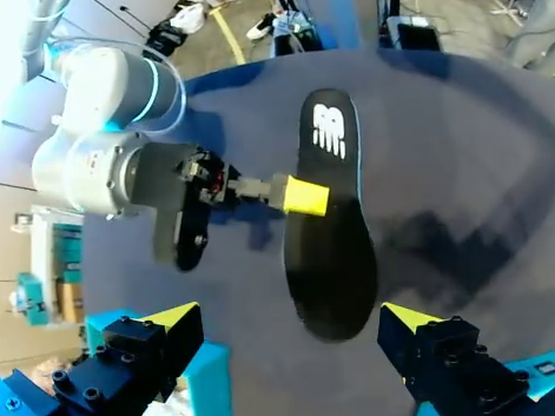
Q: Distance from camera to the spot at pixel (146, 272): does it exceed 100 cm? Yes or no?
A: No
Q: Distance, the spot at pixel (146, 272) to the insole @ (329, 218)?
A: 53.6 cm
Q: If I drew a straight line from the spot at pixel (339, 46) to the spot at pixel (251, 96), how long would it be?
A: 51.4 cm
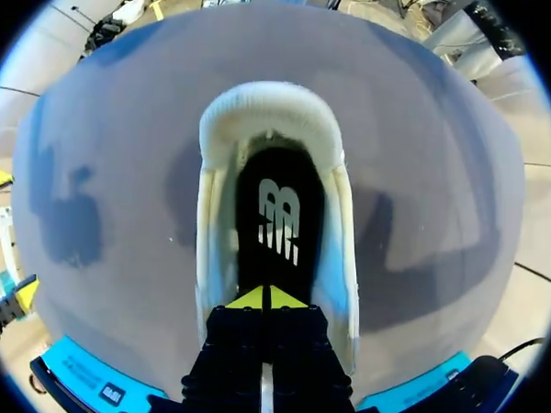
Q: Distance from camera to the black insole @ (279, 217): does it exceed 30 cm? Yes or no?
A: No
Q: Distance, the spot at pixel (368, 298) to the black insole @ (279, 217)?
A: 15.0 cm
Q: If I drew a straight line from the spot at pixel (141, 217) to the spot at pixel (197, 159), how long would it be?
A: 8.6 cm
